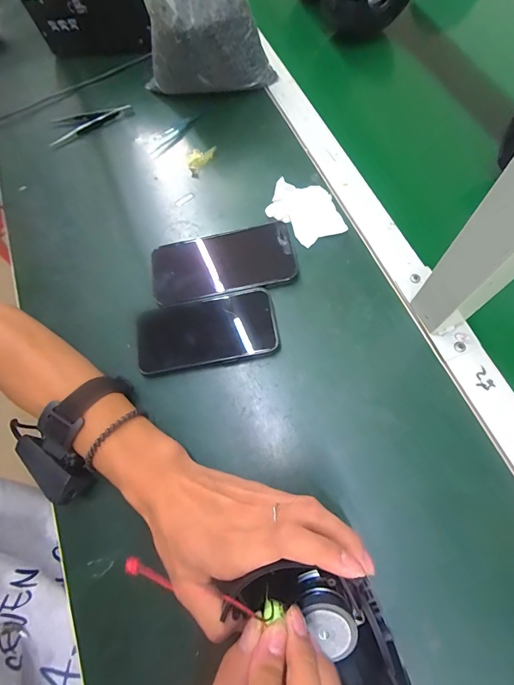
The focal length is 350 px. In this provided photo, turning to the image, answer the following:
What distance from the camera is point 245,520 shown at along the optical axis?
0.237 meters

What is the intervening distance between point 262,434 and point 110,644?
0.206 metres

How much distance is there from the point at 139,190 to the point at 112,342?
0.692 feet

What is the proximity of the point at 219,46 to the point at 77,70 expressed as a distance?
0.301 metres

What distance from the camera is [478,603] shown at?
10.88 inches

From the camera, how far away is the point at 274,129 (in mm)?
456

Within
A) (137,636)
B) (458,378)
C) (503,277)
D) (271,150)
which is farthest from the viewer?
(271,150)

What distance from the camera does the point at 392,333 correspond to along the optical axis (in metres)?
0.351

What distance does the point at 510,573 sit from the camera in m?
0.277

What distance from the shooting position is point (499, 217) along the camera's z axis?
21.7 cm

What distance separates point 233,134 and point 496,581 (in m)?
0.553

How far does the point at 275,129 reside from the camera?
455 millimetres

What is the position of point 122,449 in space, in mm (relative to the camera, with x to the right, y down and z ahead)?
(-112, 89, 288)

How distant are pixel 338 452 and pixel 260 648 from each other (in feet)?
0.545

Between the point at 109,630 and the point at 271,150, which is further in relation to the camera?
the point at 271,150

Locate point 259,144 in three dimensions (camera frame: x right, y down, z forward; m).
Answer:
(0.003, -0.260, 0.457)

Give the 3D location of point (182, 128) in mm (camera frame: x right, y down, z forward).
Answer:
(-103, -293, 478)

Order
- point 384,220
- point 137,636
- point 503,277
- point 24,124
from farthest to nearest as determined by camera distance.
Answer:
1. point 24,124
2. point 384,220
3. point 137,636
4. point 503,277

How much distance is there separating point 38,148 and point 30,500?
0.465 m

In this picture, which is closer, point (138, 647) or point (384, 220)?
point (138, 647)

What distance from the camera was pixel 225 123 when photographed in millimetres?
473

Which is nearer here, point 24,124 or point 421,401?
point 421,401

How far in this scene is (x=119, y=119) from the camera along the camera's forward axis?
499mm
